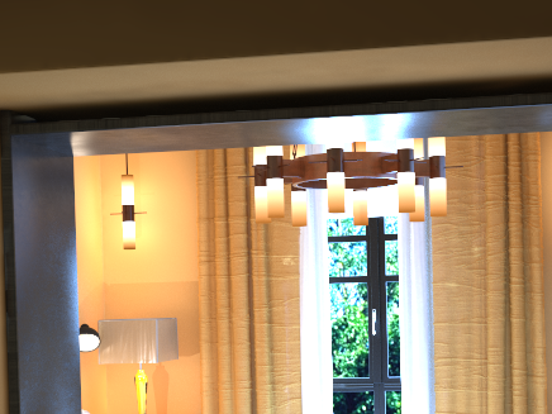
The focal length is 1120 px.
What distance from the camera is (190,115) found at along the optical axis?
3.87 metres

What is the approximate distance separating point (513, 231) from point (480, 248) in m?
0.26

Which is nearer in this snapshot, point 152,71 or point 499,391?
point 152,71

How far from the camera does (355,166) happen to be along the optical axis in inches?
230

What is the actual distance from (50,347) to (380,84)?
1.58m

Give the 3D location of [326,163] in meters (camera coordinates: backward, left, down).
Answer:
(-5.86, -0.26, -0.22)

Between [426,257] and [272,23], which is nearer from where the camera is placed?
[272,23]

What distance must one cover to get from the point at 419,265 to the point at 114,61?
469 cm

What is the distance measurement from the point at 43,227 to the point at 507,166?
4234 mm

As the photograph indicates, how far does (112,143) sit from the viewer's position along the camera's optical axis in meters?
4.24

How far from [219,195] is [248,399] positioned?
4.78ft

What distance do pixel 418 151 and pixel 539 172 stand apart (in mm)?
1585

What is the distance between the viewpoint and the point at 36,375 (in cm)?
406

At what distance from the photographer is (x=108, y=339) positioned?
759cm

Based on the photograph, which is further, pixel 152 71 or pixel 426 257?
pixel 426 257

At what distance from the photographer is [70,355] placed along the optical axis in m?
4.39

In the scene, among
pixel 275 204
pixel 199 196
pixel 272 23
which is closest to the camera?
pixel 272 23

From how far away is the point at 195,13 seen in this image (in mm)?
3312

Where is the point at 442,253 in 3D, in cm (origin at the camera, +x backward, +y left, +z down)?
(-771, -115, 32)

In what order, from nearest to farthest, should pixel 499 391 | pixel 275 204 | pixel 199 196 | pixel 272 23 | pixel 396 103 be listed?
pixel 272 23 → pixel 396 103 → pixel 275 204 → pixel 499 391 → pixel 199 196

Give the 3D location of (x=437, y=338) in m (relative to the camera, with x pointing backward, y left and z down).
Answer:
(-7.69, -1.12, 0.91)

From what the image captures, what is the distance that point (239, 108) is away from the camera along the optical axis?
13.4 feet

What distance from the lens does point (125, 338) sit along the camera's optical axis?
7565 millimetres
